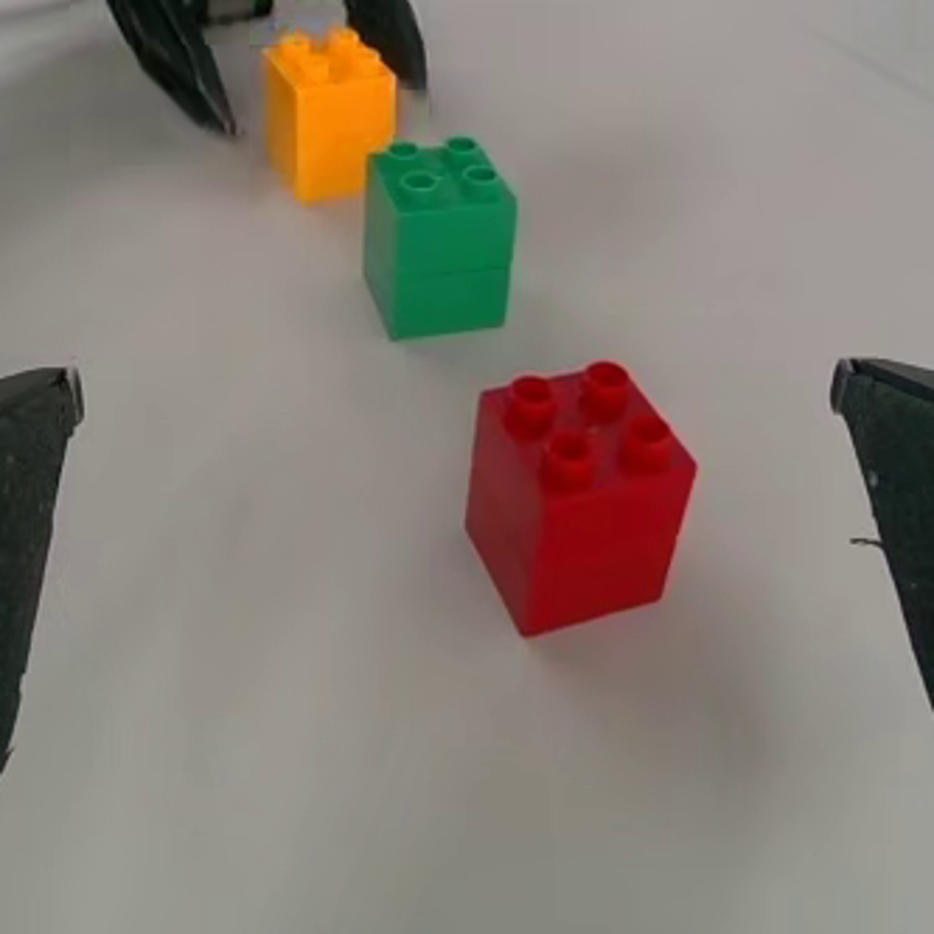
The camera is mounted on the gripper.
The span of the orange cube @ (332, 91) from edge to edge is forty-one millimetres.
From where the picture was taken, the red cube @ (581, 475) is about one hundred ninety-two millimetres away.
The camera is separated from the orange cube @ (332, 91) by three hundred twenty-one millimetres.
